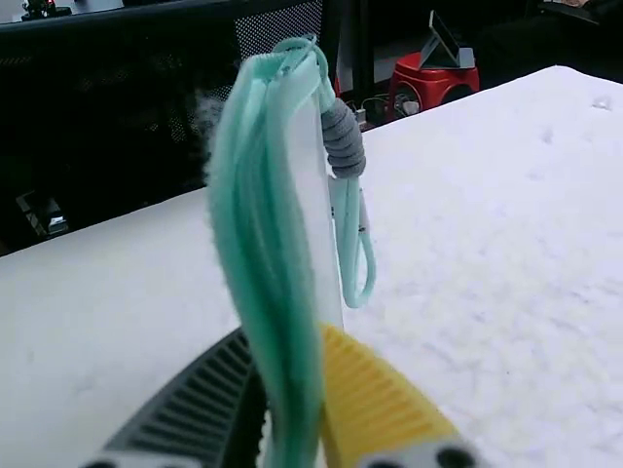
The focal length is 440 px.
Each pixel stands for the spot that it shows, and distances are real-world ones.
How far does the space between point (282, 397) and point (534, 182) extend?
45.8 cm

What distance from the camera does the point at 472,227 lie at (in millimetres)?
433

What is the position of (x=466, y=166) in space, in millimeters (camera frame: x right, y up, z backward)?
(183, 81, -522)

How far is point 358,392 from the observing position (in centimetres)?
10.1

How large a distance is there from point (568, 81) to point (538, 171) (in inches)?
11.13

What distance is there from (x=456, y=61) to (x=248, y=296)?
77.66 inches

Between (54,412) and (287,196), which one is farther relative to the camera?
(54,412)

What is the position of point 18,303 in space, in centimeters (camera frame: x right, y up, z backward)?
(-28.4, -6.6, -42.4)

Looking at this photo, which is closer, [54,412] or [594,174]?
[54,412]

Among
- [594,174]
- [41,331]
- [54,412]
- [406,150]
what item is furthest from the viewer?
[406,150]

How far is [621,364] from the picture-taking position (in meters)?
0.302

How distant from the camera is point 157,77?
1.807 ft

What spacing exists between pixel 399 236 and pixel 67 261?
1.143 ft

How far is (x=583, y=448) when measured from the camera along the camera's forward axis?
26.2cm

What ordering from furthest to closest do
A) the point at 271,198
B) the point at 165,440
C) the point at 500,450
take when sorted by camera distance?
the point at 500,450, the point at 271,198, the point at 165,440

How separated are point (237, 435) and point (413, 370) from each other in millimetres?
251

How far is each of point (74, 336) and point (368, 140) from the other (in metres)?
0.418

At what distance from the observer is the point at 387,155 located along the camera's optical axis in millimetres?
563

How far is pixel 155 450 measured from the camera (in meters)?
0.080

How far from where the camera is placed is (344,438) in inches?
3.49

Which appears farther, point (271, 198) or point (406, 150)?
point (406, 150)

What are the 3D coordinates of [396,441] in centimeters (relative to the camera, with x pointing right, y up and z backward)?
(1.6, -4.0, -8.5)

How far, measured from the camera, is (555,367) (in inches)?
12.06
